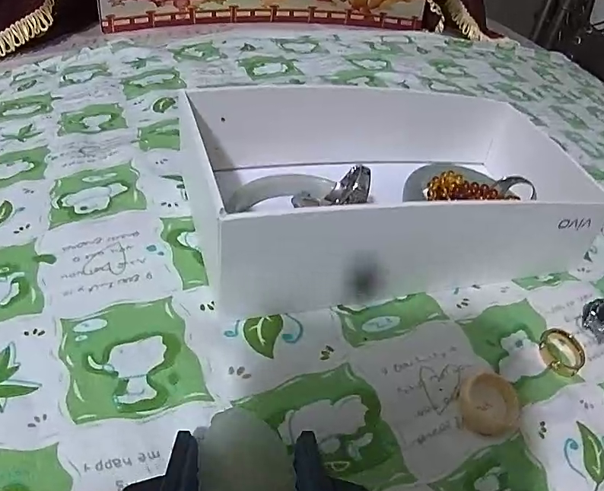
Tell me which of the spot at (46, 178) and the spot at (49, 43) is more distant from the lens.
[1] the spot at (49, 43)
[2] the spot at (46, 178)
[1] the spot at (49, 43)
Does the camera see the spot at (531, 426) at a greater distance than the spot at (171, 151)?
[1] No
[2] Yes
[1] No
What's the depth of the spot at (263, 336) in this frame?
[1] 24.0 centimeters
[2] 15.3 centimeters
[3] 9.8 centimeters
[2] 15.3 centimeters
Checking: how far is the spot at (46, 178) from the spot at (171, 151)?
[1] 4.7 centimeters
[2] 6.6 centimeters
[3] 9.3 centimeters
[2] 6.6 centimeters
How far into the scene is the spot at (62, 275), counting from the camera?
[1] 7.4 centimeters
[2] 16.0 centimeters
[2] 16.0 centimeters
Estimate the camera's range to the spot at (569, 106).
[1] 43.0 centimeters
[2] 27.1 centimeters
[1] 43.0 centimeters
